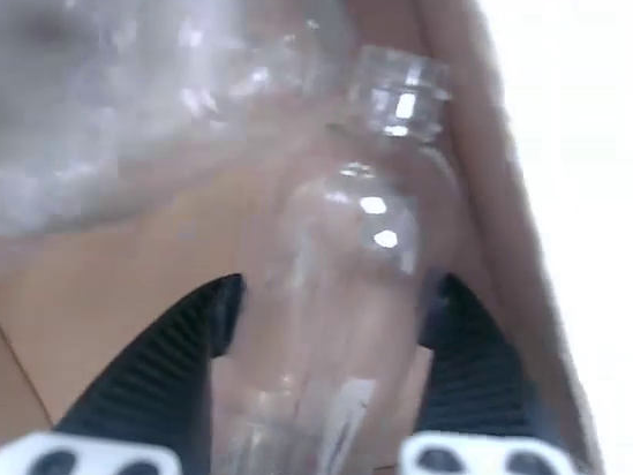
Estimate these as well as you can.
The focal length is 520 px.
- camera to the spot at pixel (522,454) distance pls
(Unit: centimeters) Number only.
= 7.9
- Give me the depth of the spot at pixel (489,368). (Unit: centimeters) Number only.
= 10.1
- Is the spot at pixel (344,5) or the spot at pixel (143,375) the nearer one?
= spot at pixel (143,375)
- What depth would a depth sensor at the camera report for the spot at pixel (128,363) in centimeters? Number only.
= 10.0
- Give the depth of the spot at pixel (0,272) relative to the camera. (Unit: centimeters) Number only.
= 16.4
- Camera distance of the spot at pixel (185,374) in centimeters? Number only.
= 10.1
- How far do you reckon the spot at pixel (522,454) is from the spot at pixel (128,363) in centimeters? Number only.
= 7.1
